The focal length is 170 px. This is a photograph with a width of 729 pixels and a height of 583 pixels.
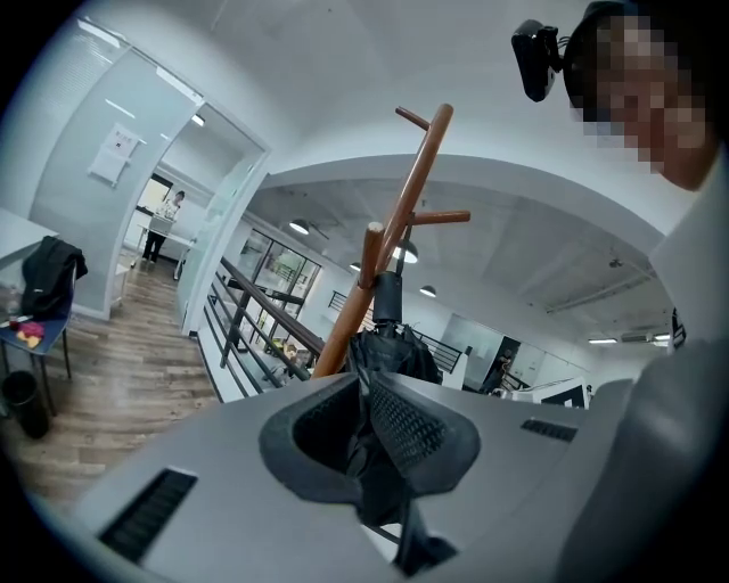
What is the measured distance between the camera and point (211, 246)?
1.550 metres

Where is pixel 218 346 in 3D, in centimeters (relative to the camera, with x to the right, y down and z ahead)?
(-169.0, 65.0, 158.7)

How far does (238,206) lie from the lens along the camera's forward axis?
160.6cm

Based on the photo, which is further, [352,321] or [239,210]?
[239,210]

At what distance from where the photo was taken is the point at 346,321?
0.208 m

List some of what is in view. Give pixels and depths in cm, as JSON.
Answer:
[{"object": "coat rack", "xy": [402, 210], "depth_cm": 22.5}]

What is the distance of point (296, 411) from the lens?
0.198 feet

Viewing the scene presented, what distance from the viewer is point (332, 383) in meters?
0.088

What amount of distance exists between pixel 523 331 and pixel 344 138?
690.2 cm

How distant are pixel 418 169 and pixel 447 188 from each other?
9.689 feet

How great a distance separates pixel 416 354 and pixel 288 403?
120 mm

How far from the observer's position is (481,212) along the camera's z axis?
251.3cm

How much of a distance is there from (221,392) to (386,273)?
1809 millimetres

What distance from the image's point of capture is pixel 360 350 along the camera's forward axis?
0.170 meters

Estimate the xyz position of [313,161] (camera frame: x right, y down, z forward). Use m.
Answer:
(-0.465, -1.195, 1.332)

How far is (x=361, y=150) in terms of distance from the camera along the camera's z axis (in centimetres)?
107.5

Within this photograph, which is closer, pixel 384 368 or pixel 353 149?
pixel 384 368

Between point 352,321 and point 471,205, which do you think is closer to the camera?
point 352,321
